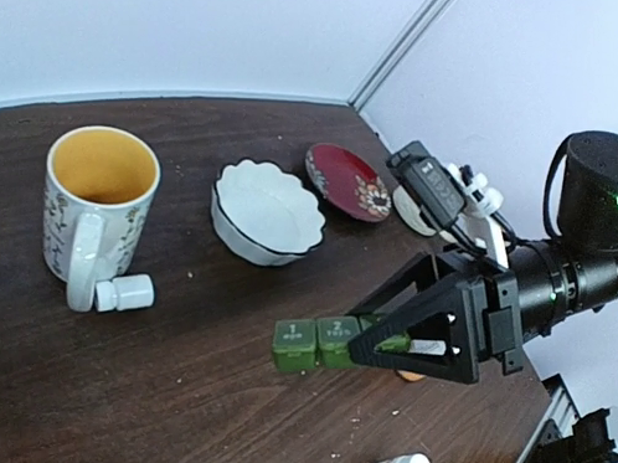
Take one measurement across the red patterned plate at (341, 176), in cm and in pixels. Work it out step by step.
Actual size ≈ 15.5 cm
Edge pixels: (308, 152), (388, 213)
Apparent size = √((388 - 308)² + (213 - 152)²) = 101 px
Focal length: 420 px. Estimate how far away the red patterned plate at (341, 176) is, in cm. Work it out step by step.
Distance from the camera = focal length × actual size / apparent size = 420 × 15.5 / 101 = 64.5 cm
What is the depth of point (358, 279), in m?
0.536
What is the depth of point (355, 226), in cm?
59.2
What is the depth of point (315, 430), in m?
0.395
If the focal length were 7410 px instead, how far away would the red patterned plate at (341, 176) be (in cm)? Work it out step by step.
Distance from the camera = focal length × actual size / apparent size = 7410 × 15.5 / 101 = 1137.2 cm
